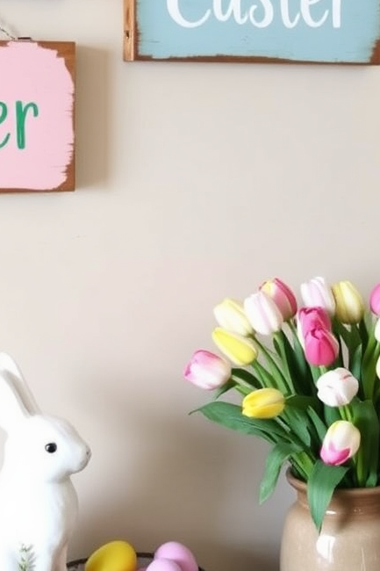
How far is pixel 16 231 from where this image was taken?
1467 millimetres

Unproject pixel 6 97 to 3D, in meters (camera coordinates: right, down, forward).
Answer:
(-0.21, -0.21, 1.42)

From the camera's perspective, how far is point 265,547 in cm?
168

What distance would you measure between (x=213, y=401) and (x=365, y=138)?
0.41m

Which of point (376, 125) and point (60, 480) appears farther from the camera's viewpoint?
point (376, 125)

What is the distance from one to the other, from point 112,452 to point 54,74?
0.47 meters

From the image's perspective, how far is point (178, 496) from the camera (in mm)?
1608

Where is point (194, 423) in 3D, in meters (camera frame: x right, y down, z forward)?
(0.01, 0.17, 1.61)

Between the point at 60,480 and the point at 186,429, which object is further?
the point at 186,429

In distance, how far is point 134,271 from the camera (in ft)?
5.08

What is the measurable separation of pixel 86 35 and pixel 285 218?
36 centimetres

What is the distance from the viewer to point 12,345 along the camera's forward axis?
1480mm

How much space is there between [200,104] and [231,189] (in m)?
0.12

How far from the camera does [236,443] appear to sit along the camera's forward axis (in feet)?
5.38

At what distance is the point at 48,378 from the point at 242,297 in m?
0.28

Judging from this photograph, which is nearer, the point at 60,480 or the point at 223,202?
the point at 60,480

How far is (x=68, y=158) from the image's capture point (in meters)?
1.46

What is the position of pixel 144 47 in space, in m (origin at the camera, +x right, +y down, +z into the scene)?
(-0.05, -0.28, 1.50)

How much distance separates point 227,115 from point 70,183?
0.24 m

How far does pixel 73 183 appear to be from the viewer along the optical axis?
1.47 metres

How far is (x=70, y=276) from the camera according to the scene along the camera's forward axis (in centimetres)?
151
